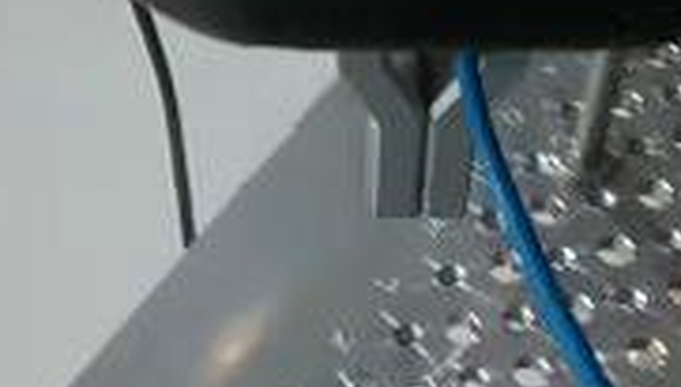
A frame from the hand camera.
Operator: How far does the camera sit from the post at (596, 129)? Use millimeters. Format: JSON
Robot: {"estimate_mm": 291}
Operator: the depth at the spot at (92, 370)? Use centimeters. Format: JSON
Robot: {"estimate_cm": 29.2}
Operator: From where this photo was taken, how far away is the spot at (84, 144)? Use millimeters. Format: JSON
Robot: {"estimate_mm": 1120}
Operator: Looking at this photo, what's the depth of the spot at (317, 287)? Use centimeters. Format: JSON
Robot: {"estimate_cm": 29.7}
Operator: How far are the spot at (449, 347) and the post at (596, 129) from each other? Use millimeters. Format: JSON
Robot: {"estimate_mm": 67}
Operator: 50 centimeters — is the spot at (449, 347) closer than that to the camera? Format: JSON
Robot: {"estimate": true}
